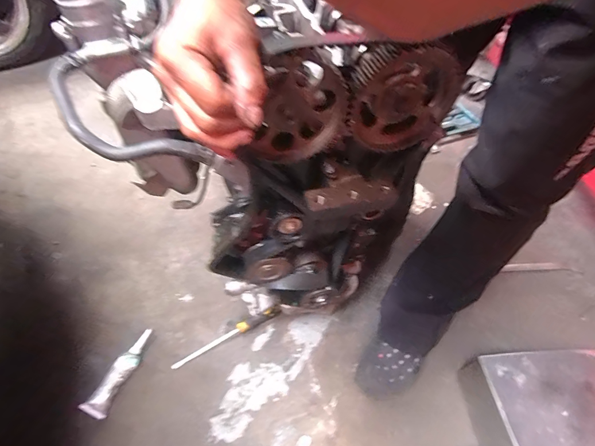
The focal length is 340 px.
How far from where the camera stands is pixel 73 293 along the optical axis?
79.6cm

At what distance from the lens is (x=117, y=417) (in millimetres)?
662

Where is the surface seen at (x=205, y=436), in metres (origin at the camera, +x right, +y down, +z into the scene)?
(-0.177, 0.408, 0.646)

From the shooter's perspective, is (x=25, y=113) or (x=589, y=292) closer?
(x=589, y=292)

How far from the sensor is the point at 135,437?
64.4cm

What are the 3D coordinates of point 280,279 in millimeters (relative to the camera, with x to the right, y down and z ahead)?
(-27, 90, 536)

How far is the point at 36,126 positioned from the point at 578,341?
5.617ft

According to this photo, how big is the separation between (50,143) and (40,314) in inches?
25.69

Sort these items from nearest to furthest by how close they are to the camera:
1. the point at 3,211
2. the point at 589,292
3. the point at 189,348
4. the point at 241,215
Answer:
the point at 241,215 < the point at 189,348 < the point at 589,292 < the point at 3,211

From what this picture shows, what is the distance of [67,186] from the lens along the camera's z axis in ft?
3.31

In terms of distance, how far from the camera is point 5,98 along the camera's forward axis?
1.22m

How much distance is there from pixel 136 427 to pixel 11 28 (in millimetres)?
1541

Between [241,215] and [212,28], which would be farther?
[241,215]

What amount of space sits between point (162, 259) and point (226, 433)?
43.3cm

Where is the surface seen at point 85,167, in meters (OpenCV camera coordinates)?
(-0.665, -0.176, 1.062)

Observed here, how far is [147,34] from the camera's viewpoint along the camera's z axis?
1.386 feet

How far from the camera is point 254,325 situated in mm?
769

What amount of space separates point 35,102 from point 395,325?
4.664ft

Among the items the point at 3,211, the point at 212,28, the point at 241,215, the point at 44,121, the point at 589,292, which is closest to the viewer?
the point at 212,28

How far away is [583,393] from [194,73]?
2.597 ft

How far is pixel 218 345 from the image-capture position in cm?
74.8

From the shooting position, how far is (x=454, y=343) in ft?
2.54

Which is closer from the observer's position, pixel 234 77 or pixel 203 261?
pixel 234 77
